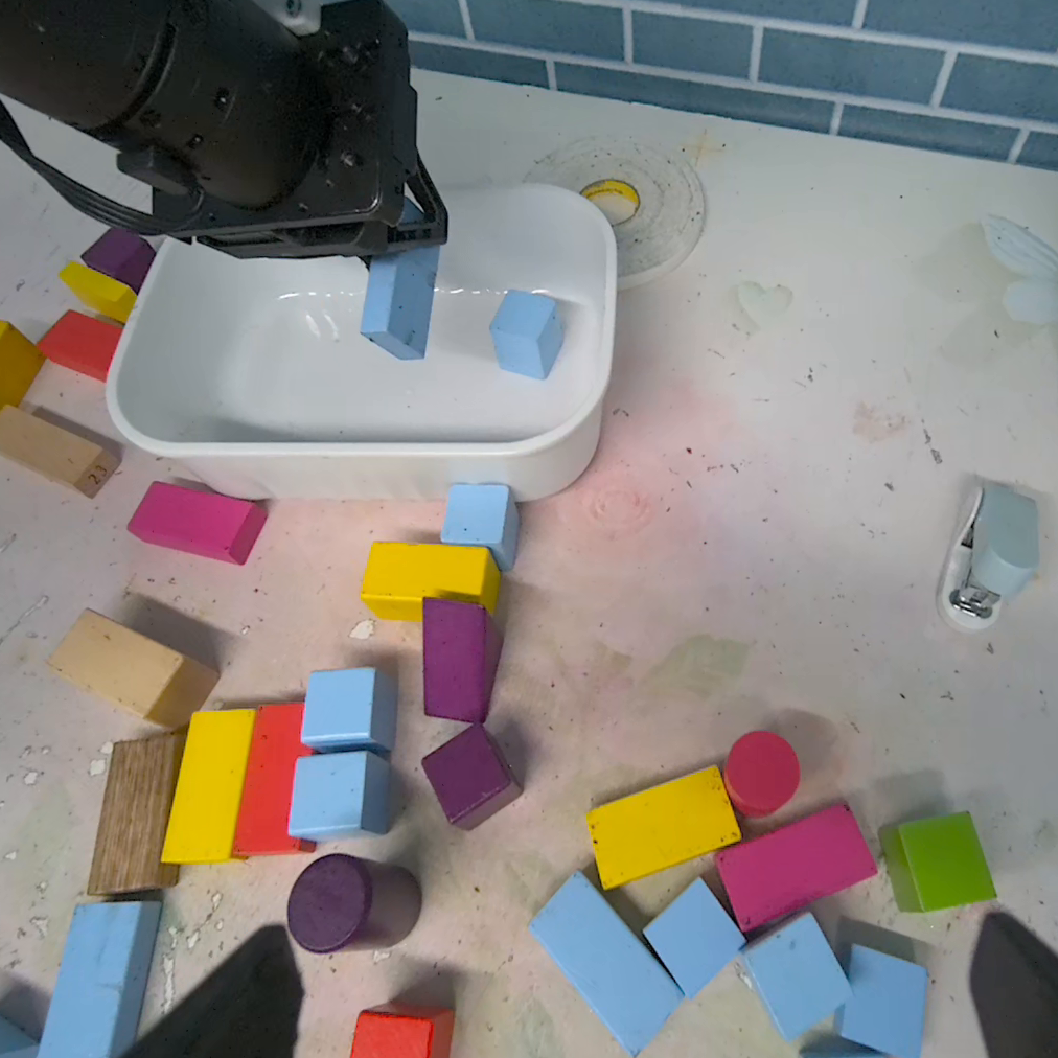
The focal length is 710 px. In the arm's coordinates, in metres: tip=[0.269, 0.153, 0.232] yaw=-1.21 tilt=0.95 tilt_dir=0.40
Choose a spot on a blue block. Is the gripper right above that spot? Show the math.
Blue block: at (582, 933)
Where the gripper would land: (651, 950)
Offset right in the image: about -0.028 m
Offset up in the image: about 0.005 m
Image right, in the arm's axes = (cos(yaw), sin(yaw)) = (cos(-1.21), sin(-1.21)) = (0.353, -0.936)
Image up, in the arm's axes = (-sin(yaw), cos(yaw)) = (0.936, 0.353)
Move = offset right * image right + offset up * image up = -0.028 * (0.353, -0.936) + 0.005 * (0.936, 0.353) = (-0.005, 0.028) m
Target = tip + move = (0.269, 0.153) + (-0.005, 0.028) = (0.264, 0.181) m
Distance to move = sqrt((-0.005)^2 + 0.028^2) = 0.028 m
Lined up (within 0.02 m)? 0.028 >= 0.02, so no
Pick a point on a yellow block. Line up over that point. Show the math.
Yellow block: at (666, 824)
Where the gripper would land: (651, 950)
Offset right in the image: about 0.007 m
Offset up in the image: about 0.043 m
Image right, in the arm's axes = (cos(yaw), sin(yaw)) = (cos(-1.21), sin(-1.21)) = (0.353, -0.936)
Image up, in the arm's axes = (-sin(yaw), cos(yaw)) = (0.936, 0.353)
Move = offset right * image right + offset up * image up = 0.007 * (0.353, -0.936) + 0.043 * (0.936, 0.353) = (0.043, 0.009) m
Target = tip + move = (0.269, 0.153) + (0.043, 0.009) = (0.312, 0.162) m
Distance to move = sqrt(0.043^2 + 0.009^2) = 0.044 m
Lined up before moving (within 0.02 m)? 0.044 >= 0.02, so no
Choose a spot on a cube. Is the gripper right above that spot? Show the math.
Cube: at (938, 868)
Where the gripper would land: (651, 950)
Offset right in the image: about 0.111 m
Offset up in the image: about 0.027 m
Image right, in the arm's axes = (cos(yaw), sin(yaw)) = (cos(-1.21), sin(-1.21)) = (0.353, -0.936)
Image up, in the arm's axes = (-sin(yaw), cos(yaw)) = (0.936, 0.353)
Move = offset right * image right + offset up * image up = 0.111 * (0.353, -0.936) + 0.027 * (0.936, 0.353) = (0.064, -0.094) m
Target = tip + move = (0.269, 0.153) + (0.064, -0.094) = (0.333, 0.059) m
Distance to move = sqrt(0.064^2 + (-0.094)^2) = 0.114 m
Lined up (within 0.02 m)? 0.114 >= 0.02, so no
